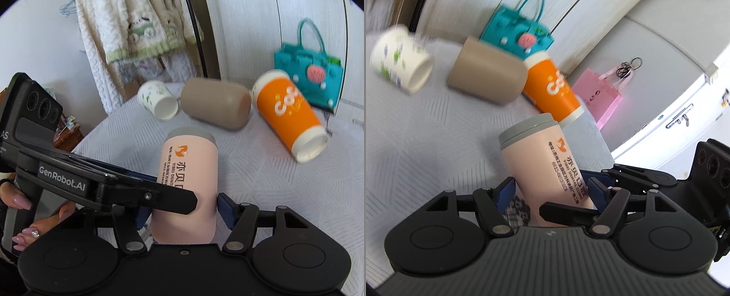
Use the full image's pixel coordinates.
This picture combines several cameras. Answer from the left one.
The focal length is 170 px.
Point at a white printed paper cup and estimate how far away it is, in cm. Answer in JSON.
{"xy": [159, 100], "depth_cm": 30.2}
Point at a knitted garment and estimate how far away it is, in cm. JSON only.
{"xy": [127, 34], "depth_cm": 55.3}
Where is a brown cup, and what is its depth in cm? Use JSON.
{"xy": [216, 105], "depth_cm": 24.9}
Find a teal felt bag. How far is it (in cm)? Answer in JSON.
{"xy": [311, 75], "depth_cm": 43.1}
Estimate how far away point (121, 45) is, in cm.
51.2
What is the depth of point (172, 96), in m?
0.309
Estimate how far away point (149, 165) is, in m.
0.255
